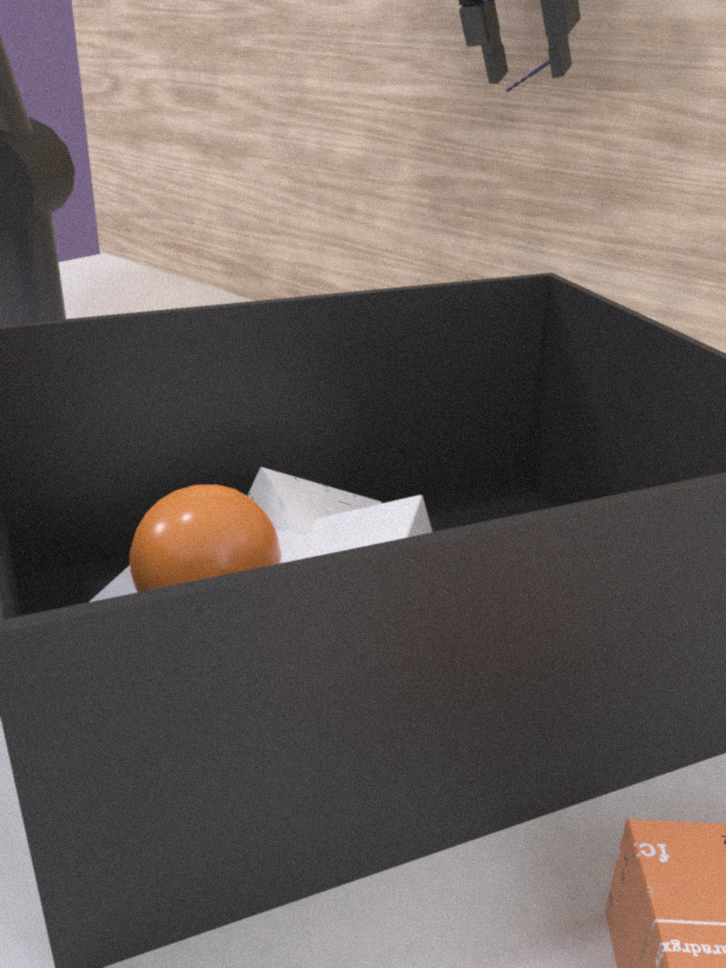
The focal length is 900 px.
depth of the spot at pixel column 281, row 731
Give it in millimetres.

340 millimetres or so.

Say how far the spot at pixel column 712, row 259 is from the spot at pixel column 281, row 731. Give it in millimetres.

586 millimetres

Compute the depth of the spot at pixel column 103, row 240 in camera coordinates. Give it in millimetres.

It's about 1320 millimetres away.

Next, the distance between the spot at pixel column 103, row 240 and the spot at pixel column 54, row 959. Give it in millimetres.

Somewhere around 1142 millimetres.

